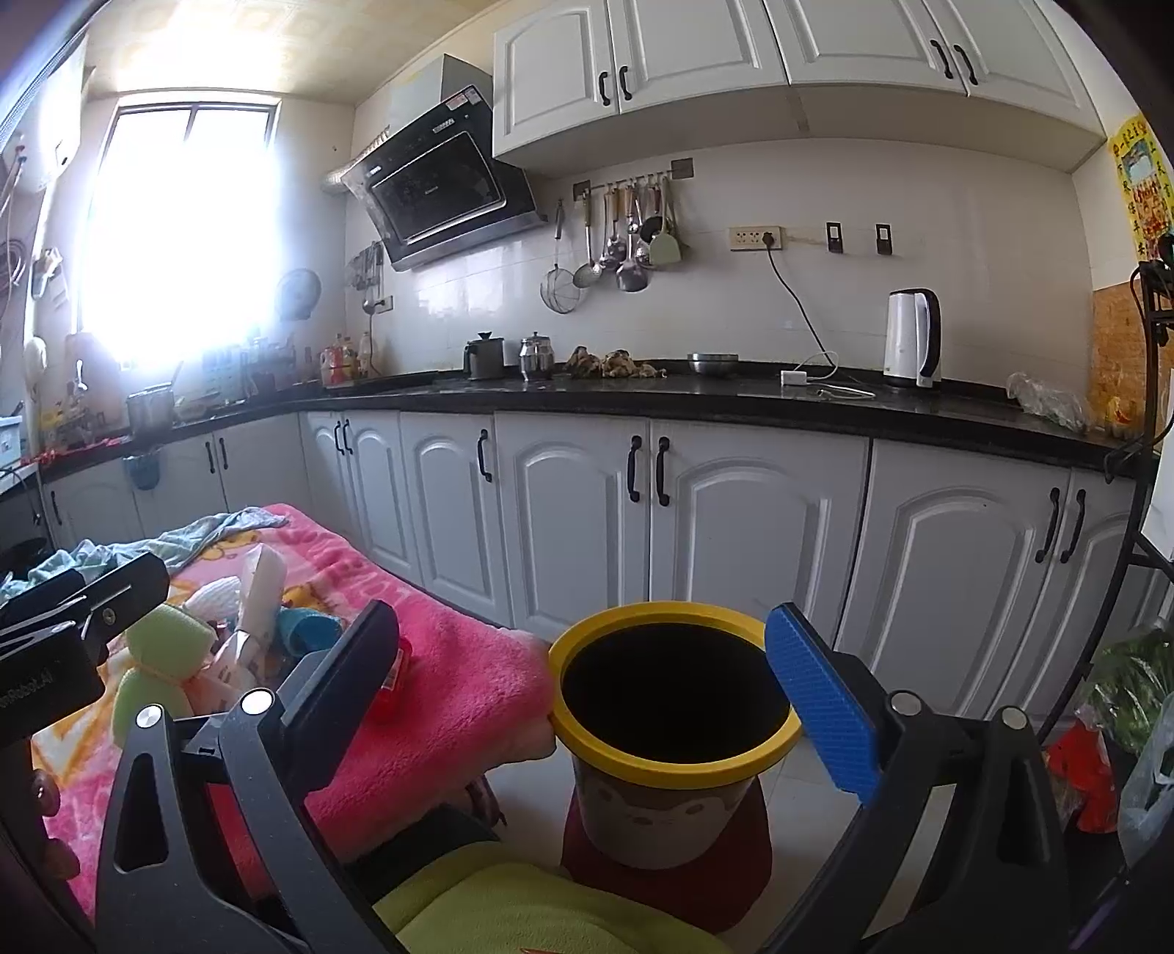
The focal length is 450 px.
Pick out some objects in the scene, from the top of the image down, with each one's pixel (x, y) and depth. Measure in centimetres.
wire mesh strainer: [558, 292]; 145.5 cm
white electric kettle: [913, 331]; 76.8 cm
silver metal teapot: [536, 353]; 130.5 cm
metal bowl: [714, 365]; 111.5 cm
pink fleece blanket: [473, 697]; 32.5 cm
yellow-rimmed trash bin: [667, 713]; 54.9 cm

